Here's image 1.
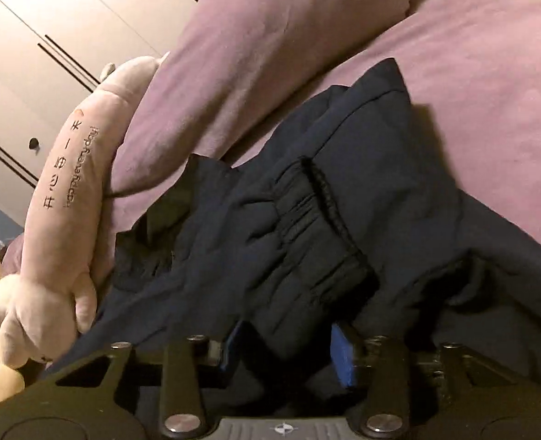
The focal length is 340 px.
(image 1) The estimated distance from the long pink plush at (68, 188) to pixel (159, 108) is 203 mm.
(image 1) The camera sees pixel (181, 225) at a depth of 402 mm.
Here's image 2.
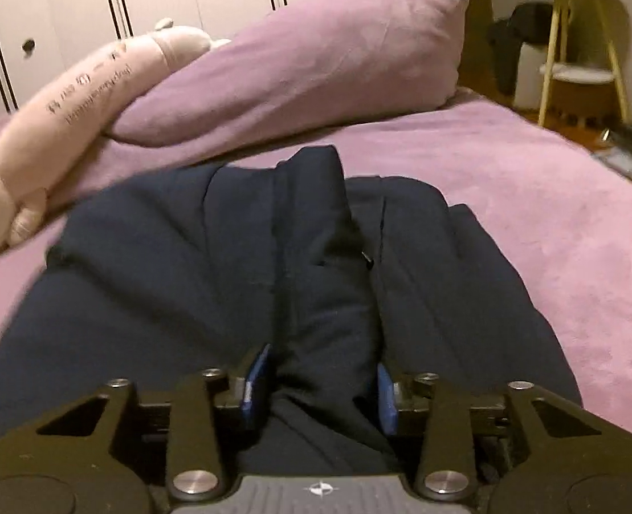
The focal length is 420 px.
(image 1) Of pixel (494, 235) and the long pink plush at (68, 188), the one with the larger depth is the long pink plush at (68, 188).
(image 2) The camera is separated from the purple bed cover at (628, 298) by 218 mm.
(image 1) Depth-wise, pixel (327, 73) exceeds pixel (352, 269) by 284 mm.
